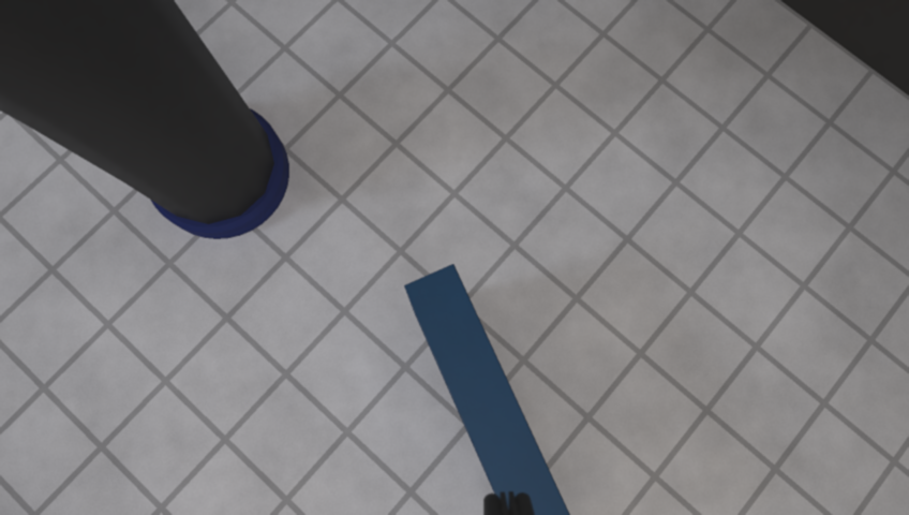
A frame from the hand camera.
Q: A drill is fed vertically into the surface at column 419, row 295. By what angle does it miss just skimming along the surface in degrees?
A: 90
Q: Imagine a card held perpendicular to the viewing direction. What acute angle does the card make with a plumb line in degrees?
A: 78
